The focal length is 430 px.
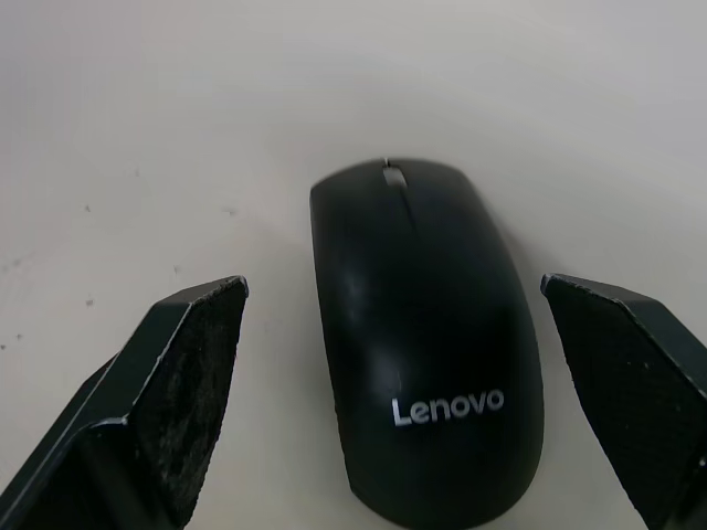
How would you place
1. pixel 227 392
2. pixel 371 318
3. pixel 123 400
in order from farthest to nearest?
1. pixel 371 318
2. pixel 227 392
3. pixel 123 400

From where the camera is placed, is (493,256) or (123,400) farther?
(493,256)

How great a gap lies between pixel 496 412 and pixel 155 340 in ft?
0.242

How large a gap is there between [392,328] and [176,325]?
54 millimetres

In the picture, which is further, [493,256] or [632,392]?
[493,256]

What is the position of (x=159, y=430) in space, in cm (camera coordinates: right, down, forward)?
(-2.7, 2.4, 5.9)

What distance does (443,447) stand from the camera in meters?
0.096

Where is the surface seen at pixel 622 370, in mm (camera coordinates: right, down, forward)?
(45, 20, 71)

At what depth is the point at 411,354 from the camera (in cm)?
10.1

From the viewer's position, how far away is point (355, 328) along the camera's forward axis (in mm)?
109

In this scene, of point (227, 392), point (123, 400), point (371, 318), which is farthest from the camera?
point (371, 318)

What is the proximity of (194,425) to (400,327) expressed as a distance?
5.2 cm

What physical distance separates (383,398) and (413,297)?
2.6 centimetres

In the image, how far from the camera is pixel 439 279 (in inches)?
4.44

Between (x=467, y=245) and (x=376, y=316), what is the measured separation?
0.115ft

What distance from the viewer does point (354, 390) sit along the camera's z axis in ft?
0.339

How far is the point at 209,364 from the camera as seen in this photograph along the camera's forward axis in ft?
0.249

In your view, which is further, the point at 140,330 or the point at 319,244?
the point at 319,244

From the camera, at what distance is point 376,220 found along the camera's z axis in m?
0.127

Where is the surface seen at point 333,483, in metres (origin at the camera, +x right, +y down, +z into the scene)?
(-0.005, 0.058, 0.108)

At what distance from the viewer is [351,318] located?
4.38 inches

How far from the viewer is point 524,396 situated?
3.94 inches

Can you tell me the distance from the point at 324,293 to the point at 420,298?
0.092 feet
